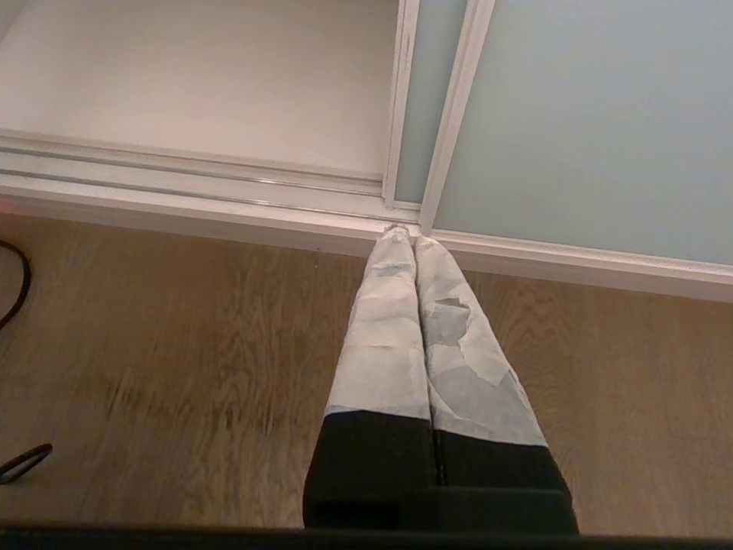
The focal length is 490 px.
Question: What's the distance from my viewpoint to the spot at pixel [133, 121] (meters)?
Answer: That's 0.782 meters.

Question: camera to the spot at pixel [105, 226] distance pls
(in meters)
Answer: The spot at pixel [105, 226] sits about 0.787 meters away.

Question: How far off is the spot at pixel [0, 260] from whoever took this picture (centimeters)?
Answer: Looks like 75.3 centimeters.

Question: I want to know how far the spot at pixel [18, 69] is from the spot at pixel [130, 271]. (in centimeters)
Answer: approx 41.2 centimeters

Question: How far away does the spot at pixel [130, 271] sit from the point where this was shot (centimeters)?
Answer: I'd estimate 75.5 centimeters.

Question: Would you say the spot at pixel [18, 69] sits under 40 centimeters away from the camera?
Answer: No.

